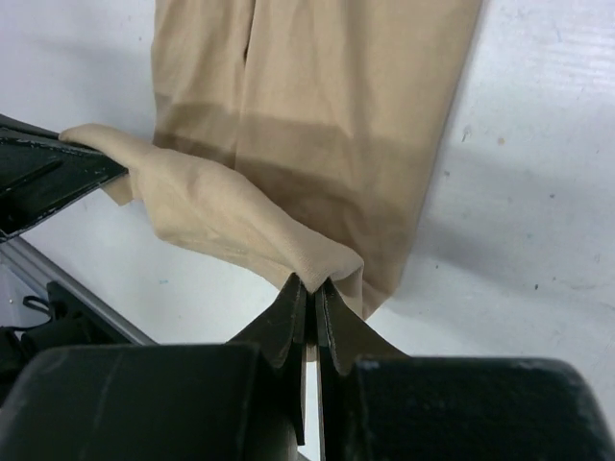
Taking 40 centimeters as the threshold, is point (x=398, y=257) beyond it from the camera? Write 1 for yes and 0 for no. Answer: 0
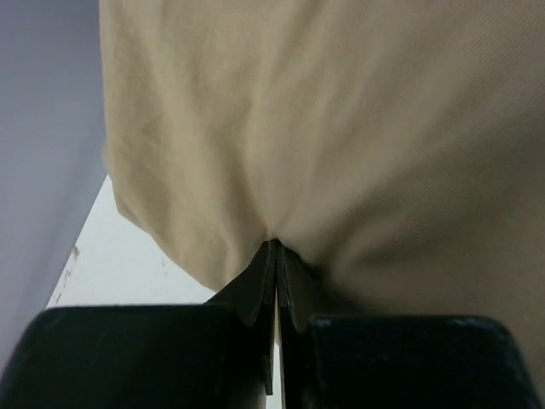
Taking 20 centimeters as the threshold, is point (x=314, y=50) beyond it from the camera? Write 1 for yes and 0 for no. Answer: 0
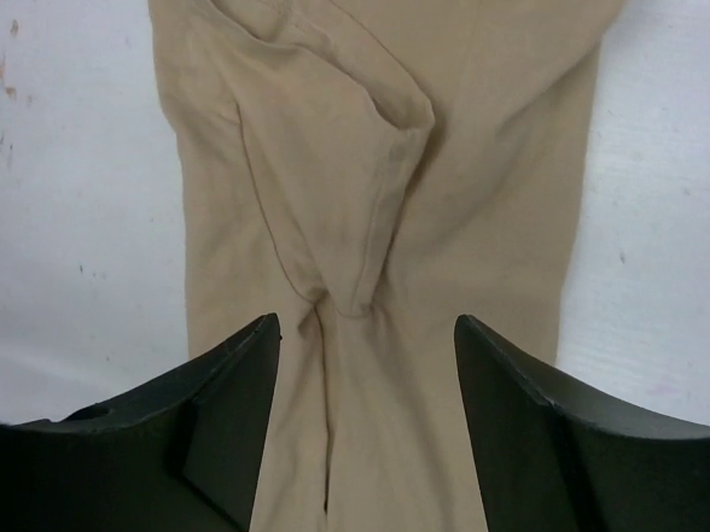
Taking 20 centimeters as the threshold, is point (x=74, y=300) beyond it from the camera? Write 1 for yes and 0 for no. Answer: 1
